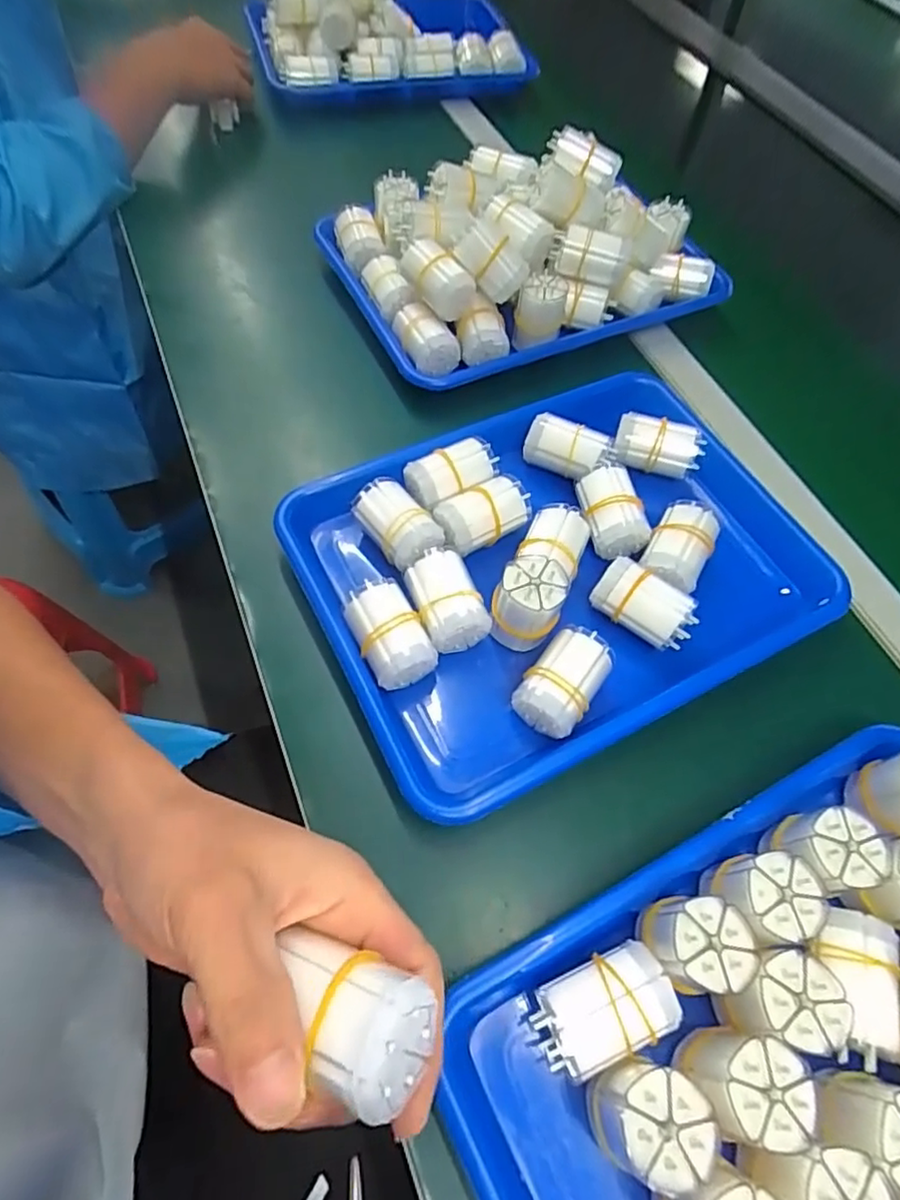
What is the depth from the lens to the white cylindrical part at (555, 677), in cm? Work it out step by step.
Opposite edges: (595, 633), (535, 731)
Physical size parallel to the image plane ≈ 6.9 cm
Apparent size = √((595 − 535)² + (731 − 633)²) = 115 px
Focal length ≈ 630 px
Depth = focal length × physical size / apparent size = 630 × 6.9 / 115 = 37.8 cm
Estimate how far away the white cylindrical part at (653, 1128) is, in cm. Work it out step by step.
Opposite edges: (602, 1073), (709, 1180)
Physical size parallel to the image plane ≈ 6.5 cm
Apparent size = √((709 − 602)² + (1180 − 1073)²) = 151 px
Depth = focal length × physical size / apparent size = 630 × 6.5 / 151 = 27.1 cm
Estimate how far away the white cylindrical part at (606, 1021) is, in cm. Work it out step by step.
Opposite edges: (539, 1046), (668, 976)
Physical size parallel to the image plane ≈ 6.9 cm
Apparent size = √((668 − 539)² + (1046 − 976)²) = 147 px
Depth = focal length × physical size / apparent size = 630 × 6.9 / 147 = 29.6 cm
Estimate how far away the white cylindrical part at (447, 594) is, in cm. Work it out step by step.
Opposite edges: (426, 553), (473, 647)
Physical size parallel to the image plane ≈ 6.7 cm
Apparent size = √((473 − 426)² + (647 − 553)²) = 105 px
Depth = focal length × physical size / apparent size = 630 × 6.7 / 105 = 40.2 cm
